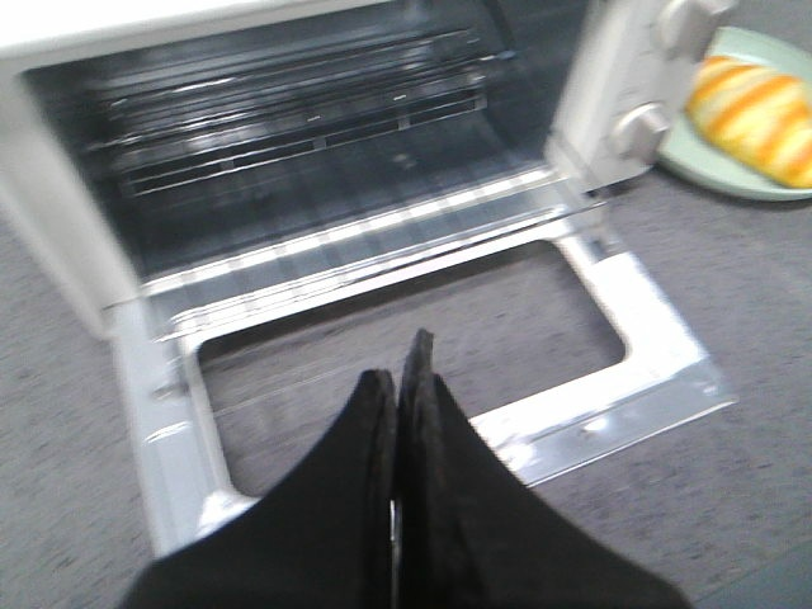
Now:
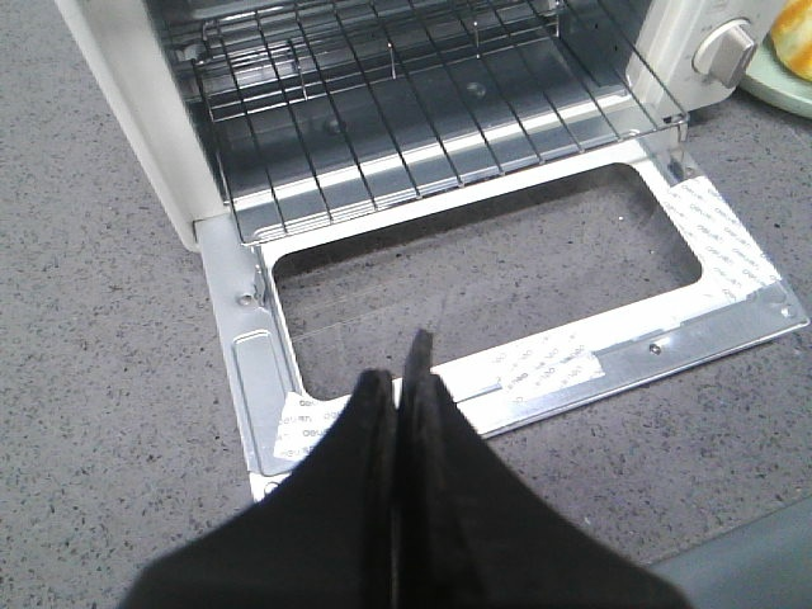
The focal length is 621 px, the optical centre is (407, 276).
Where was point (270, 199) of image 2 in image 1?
[190, 281]
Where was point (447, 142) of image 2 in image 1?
[373, 219]
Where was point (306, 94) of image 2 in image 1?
[226, 168]
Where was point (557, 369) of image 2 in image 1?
hidden
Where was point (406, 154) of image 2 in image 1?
[331, 231]
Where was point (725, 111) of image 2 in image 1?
[645, 180]
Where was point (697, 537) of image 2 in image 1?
out of view
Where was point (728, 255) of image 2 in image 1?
[654, 332]
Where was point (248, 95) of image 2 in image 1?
[166, 170]
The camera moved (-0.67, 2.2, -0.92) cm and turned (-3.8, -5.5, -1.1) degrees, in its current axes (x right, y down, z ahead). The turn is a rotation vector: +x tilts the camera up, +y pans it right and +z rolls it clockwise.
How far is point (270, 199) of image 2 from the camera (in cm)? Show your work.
Match in image 1: (190, 281)
Lens distortion: small
Without the rotation = (190, 281) rotated by (3.8, 5.5, 1.1) degrees = (255, 237)
Parallax in y = 237 − 199 = 38 px
Pixels from centre = 237 − 276 = -39 px
Depth = (focal length × move down − pixels from centre × move ahead) / parallax = (621 × 2.2 − (-39) × (-0.92)) / 38 = (1366.2 − 35.88) / 38 = 1330.32 / 38 = 35.0 cm
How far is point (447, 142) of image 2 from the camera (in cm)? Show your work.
Match in image 1: (373, 219)
Lens distortion: small
Without the rotation = (373, 219) rotated by (3.8, 5.5, 1.1) degrees = (434, 177)
Parallax in y = 177 − 142 = 35 px
Pixels from centre = 177 − 276 = -99 px
Depth = (focal length × move down − pixels from centre × move ahead) / parallax = (621 × 2.2 − (-99) × (-0.92)) / 35 = (1366.2 − 91.08) / 35 = 1275.12 / 35 = 36.4 cm
